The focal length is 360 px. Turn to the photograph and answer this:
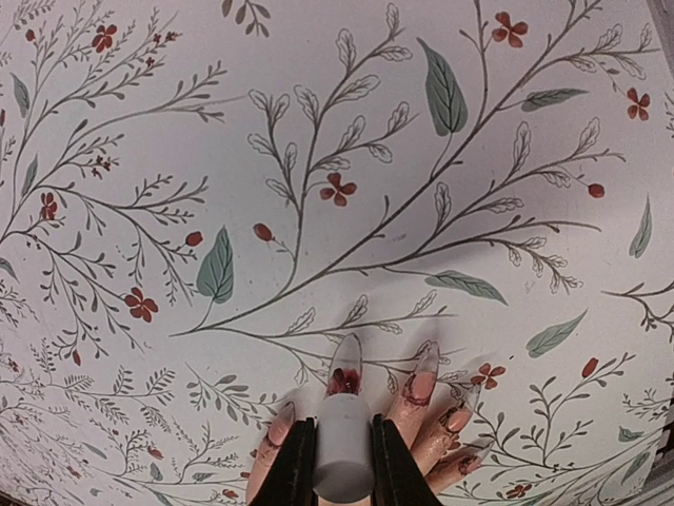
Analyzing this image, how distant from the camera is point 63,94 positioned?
12.6cm

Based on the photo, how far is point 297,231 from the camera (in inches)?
5.23

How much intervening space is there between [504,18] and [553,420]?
18.3cm

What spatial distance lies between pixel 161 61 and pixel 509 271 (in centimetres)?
16.0

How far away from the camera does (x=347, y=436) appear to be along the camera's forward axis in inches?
3.10

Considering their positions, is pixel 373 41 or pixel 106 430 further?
pixel 106 430

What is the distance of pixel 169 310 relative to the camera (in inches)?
5.96

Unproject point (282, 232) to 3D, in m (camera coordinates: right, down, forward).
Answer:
(-0.021, -0.007, 0.134)

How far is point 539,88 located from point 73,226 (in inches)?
8.41

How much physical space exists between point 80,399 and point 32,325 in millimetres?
59

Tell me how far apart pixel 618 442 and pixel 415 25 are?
0.244 metres

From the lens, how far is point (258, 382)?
0.515 feet

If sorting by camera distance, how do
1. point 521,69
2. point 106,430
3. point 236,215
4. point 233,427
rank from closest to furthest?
point 521,69, point 236,215, point 233,427, point 106,430

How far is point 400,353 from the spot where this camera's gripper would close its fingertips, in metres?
0.056

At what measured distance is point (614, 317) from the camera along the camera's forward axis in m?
0.127

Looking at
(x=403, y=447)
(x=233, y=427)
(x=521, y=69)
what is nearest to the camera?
(x=403, y=447)

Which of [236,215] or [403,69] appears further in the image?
[236,215]

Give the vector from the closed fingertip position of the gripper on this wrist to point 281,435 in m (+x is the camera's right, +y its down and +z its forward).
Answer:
(-0.028, 0.034, 0.057)

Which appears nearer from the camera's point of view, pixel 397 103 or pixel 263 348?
pixel 397 103

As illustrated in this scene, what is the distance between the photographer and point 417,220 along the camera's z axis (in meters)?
0.127

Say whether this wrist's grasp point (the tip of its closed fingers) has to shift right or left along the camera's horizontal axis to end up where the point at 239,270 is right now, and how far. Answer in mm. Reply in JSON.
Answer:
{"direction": "left", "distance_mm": 41}

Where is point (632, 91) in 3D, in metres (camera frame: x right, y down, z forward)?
(0.117, -0.063, 0.099)

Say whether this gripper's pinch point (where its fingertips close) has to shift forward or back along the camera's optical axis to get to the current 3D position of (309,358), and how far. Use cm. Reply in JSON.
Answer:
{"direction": "forward", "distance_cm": 5.6}

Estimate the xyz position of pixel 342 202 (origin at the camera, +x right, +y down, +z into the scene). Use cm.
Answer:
(0.2, -1.7, 12.8)

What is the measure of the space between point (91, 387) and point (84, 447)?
0.088 meters

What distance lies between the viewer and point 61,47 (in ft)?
0.389

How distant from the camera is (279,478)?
2.55 inches
